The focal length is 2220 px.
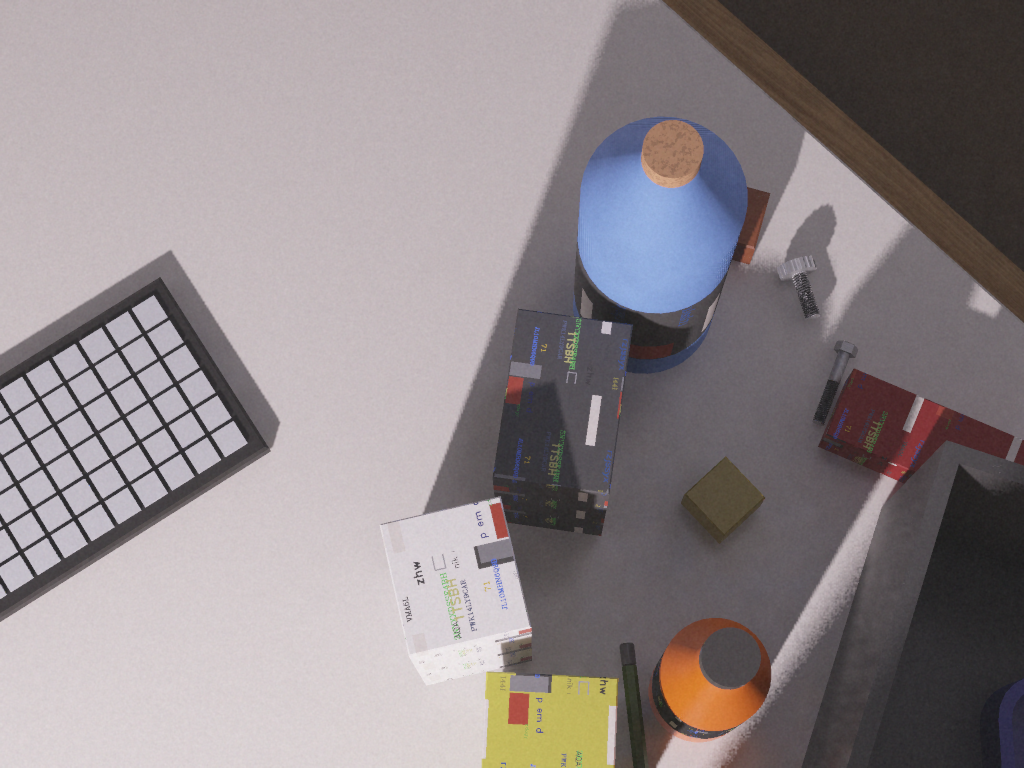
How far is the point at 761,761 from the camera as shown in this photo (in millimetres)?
1334

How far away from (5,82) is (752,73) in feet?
3.600

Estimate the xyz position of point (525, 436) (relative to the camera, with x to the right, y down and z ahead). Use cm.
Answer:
(0.7, 2.9, 121.9)

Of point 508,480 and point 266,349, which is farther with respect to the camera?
point 266,349

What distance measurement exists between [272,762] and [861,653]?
14.38 inches

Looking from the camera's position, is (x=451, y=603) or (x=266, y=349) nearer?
(x=451, y=603)

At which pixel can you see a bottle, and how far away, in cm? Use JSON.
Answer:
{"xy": [709, 680], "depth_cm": 112.5}

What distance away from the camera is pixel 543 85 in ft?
4.679

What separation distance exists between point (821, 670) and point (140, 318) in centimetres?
47.0

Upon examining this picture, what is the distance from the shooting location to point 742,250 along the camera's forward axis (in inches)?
54.06

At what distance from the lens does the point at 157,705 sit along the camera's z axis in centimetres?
134.5

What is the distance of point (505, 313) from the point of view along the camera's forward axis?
139.4 cm

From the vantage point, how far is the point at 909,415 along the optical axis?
133.7 centimetres

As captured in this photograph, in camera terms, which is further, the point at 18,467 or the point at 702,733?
the point at 18,467

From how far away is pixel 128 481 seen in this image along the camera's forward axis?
1360 millimetres

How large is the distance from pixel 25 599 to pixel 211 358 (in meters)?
0.185

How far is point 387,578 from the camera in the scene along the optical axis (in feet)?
4.461

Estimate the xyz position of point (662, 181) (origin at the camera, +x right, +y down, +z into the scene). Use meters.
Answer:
(0.074, -0.100, 1.095)
